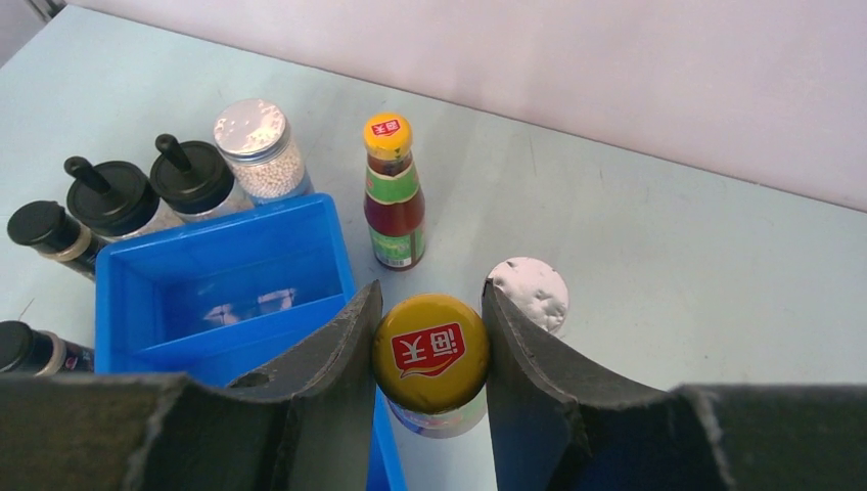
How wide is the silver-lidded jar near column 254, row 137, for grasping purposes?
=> about 5.2 cm
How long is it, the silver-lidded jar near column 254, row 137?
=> about 8.4 cm
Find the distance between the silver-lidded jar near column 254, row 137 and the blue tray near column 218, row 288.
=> about 17.5 cm
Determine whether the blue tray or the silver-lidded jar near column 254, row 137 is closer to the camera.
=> the silver-lidded jar
